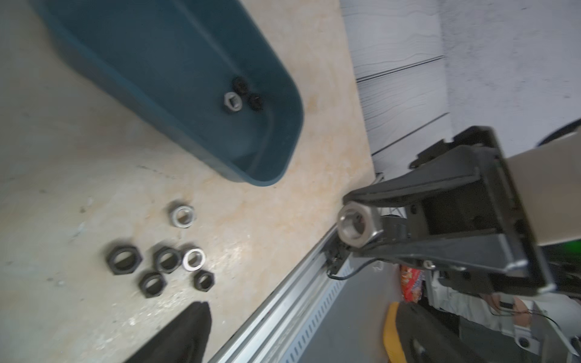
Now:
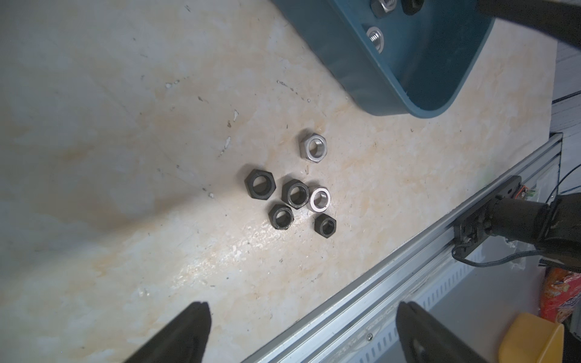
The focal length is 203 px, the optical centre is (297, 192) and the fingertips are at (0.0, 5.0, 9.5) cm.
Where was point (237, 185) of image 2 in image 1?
[96, 265]
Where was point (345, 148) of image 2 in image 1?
[216, 210]
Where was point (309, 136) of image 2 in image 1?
[176, 207]
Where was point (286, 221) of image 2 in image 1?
[158, 288]
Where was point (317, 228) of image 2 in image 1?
[196, 286]
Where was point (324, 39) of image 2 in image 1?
[176, 137]
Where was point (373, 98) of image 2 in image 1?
[227, 173]
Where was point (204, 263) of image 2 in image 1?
[52, 361]
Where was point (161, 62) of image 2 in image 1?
out of view
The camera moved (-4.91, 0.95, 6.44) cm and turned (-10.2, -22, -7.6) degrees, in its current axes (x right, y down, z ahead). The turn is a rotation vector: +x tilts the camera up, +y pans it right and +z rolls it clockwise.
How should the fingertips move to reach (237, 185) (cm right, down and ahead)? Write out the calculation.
In image 1: (96, 265)
Lens distortion: small
Without the rotation = (96, 265) rotated by (10.2, 22, 7.6) degrees = (212, 199)
Disparity in x = 212 − 237 = -25 px
Pixels from centre = 212 − 297 = -85 px
Depth = (focal length × move right − pixels from centre × move ahead) ÷ disparity = (203 × (-4.91) − (-85) × 6.44) ÷ (-25) = (-996.73 − (-547.4)) ÷ (-25) = -449.33 ÷ (-25) = 18.0 cm
Right of the camera = (x − centre x) × depth ÷ focal length = (237 − 297) × 18.0 ÷ 203 = -5.3 cm
Down from the camera = (y − centre y) × depth ÷ focal length = (185 − 192) × 18.0 ÷ 203 = -0.6 cm
From the fingertips = (right, down, depth) − fingertips = (-5.3, -0.6, 18.0) − (0.0, 5.0, 9.5) = (-5.3, -5.6, 8.5) cm
Is that point where the fingertips would close? no
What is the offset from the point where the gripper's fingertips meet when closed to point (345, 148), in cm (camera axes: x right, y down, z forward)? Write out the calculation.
In image 1: (216, 210)
Lens distortion: small
Without the rotation = (216, 210) rotated by (10.2, 22, 7.6) degrees = (299, 168)
Disparity in x = 299 − 345 = -46 px
Pixels from centre = 299 − 297 = 2 px
Depth = (focal length × move right − pixels from centre × move ahead) ÷ disparity = (203 × (-4.91) − 2 × 6.44) ÷ (-46) = (-996.73 − 12.88) ÷ (-46) = -1009.61 ÷ (-46) = 21.9 cm
Right of the camera ≈ 5.2 cm
Down from the camera ≈ -4.4 cm
From the fingertips = (right, down, depth) − fingertips = (5.2, -4.4, 21.9) − (0.0, 5.0, 9.5) = (5.2, -9.4, 12.4) cm
Is that point where the fingertips would close? no
